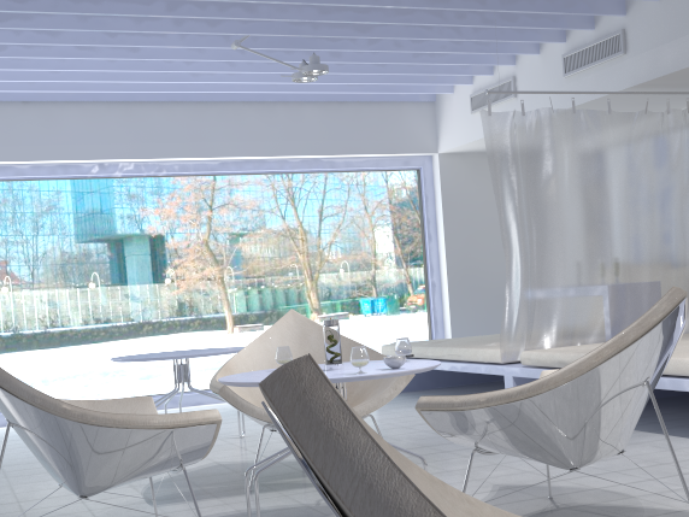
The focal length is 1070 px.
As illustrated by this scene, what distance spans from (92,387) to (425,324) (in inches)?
138

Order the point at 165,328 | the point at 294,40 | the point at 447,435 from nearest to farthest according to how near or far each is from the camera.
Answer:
1. the point at 447,435
2. the point at 294,40
3. the point at 165,328

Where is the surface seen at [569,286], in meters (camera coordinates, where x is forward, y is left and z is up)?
(6.62, -1.40, -0.17)

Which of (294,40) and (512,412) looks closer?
(512,412)

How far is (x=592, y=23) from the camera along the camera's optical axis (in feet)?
23.6

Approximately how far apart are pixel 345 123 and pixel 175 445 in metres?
6.07

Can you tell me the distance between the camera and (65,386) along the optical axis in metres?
9.97

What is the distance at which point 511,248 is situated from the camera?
656 centimetres

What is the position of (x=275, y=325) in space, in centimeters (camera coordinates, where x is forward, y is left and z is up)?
(521, 34, -33)

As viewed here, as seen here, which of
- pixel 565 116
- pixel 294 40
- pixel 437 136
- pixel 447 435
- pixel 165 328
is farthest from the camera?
pixel 165 328

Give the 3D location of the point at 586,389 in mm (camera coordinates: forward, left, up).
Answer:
(3123, -715, -388)

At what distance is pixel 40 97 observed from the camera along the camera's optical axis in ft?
27.2

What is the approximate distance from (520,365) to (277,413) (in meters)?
5.81

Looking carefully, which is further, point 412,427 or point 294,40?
point 294,40

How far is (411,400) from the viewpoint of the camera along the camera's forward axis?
7813mm

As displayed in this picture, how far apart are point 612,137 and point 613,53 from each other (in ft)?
1.93

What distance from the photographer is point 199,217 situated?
10.5 m

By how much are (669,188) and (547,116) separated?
101 centimetres

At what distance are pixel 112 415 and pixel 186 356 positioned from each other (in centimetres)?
280

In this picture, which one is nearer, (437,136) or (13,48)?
(13,48)

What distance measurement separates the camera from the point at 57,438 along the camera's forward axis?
11.0 feet

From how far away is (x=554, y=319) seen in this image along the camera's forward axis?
21.6ft

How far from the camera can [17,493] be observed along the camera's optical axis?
4.97m
